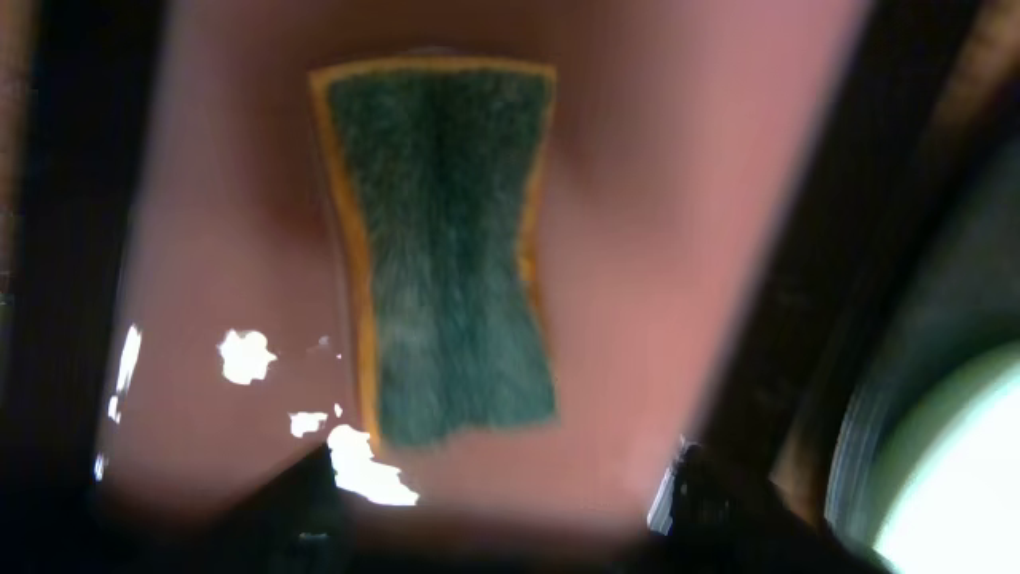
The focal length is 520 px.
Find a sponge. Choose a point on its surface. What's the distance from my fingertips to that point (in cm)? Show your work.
Where the fingertips would meet: pixel (509, 471), depth ≈ 9.5 cm
Sponge: pixel (434, 120), depth ≈ 9.9 cm
Forward = object depth − fingertip depth = 9.9 − 9.5 = 0.4 cm
Right of the fingertips ≈ -1.5 cm
Down from the fingertips ≈ -6.6 cm
Straight-line distance = √(forward² + right² + down²) = √(0.4² + (-1.5)² + (-6.6)²) = 6.8 cm
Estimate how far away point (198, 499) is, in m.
0.14
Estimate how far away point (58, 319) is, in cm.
11.0
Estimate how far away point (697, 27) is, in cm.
13.2
